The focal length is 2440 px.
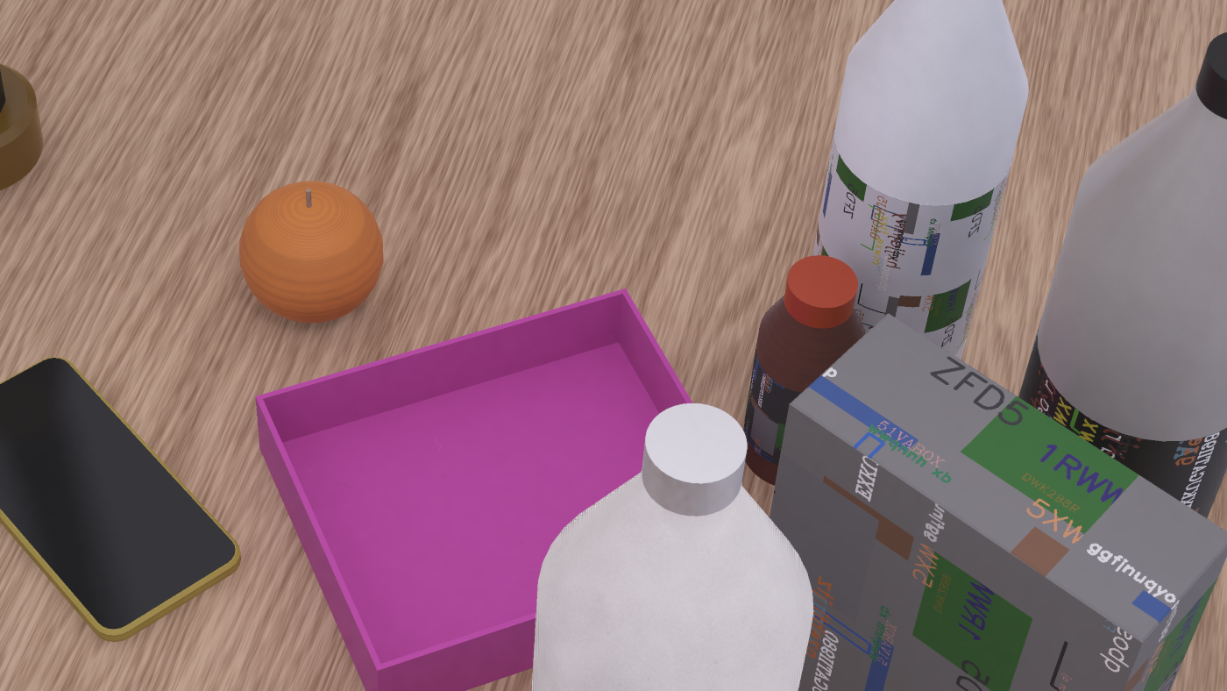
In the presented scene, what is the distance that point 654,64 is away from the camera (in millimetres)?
1280

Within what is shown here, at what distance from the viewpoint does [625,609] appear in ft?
2.426

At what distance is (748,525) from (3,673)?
413 mm

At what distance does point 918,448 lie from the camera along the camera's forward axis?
2.802 feet

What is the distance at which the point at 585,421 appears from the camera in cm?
111.7

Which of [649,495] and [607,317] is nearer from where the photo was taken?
[649,495]

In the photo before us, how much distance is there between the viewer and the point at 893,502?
0.856 meters

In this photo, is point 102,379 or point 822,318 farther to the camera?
point 102,379

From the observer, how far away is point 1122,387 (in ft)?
3.003

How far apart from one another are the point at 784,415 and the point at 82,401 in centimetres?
31.6

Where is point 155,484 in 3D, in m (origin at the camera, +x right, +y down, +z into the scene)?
(-0.201, 0.061, 1.073)

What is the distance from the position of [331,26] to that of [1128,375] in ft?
1.761

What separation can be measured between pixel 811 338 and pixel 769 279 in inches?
6.03

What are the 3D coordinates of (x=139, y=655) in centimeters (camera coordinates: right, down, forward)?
(-19.9, 13.0, 102.5)

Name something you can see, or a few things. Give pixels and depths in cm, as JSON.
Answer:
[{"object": "phone", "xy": [101, 505], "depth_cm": 106.4}]

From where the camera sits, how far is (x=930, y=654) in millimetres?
895

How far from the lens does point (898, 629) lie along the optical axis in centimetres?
90.0
